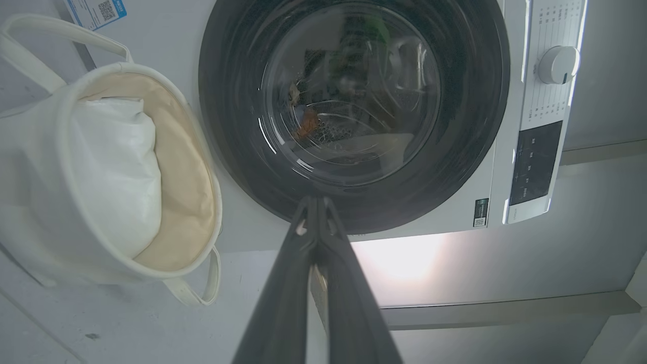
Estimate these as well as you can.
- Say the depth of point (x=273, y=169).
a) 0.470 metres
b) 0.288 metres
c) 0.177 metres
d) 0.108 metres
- a)
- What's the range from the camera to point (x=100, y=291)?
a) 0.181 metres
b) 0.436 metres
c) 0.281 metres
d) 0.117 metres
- b)
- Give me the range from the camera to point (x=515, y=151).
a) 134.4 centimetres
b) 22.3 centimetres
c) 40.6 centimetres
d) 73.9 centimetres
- c)
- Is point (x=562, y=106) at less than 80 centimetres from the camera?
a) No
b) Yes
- b)
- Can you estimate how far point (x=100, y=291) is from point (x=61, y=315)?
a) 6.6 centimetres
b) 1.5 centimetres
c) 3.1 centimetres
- a)
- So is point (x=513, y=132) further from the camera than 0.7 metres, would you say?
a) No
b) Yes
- a)
